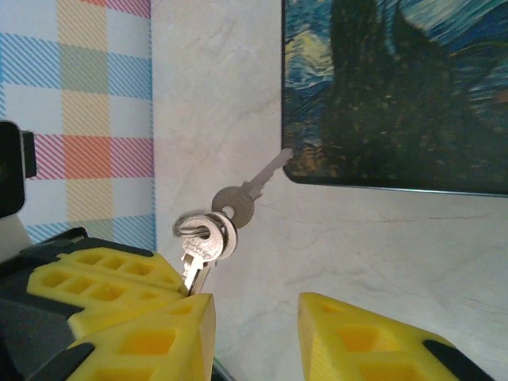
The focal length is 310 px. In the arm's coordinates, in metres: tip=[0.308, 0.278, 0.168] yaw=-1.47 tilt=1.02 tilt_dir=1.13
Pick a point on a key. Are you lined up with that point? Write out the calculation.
Key: pixel (203, 252)
Where the gripper would land if lowered straight down: (470, 247)
Gap right in the image: about -0.023 m
Gap up in the image: about 0.014 m
Image right, in the arm's axes = (cos(yaw), sin(yaw)) = (cos(-1.47), sin(-1.47)) = (0.101, -0.995)
Image up, in the arm's axes = (-sin(yaw), cos(yaw)) = (0.995, 0.101)
Move = gap right * image right + gap up * image up = -0.023 * (0.101, -0.995) + 0.014 * (0.995, 0.101) = (0.012, 0.024) m
Target = tip + move = (0.308, 0.278) + (0.012, 0.024) = (0.320, 0.302) m
Distance to move = sqrt(0.012^2 + 0.024^2) = 0.027 m
Lined up (within 0.02 m)? 0.027 >= 0.02, so no
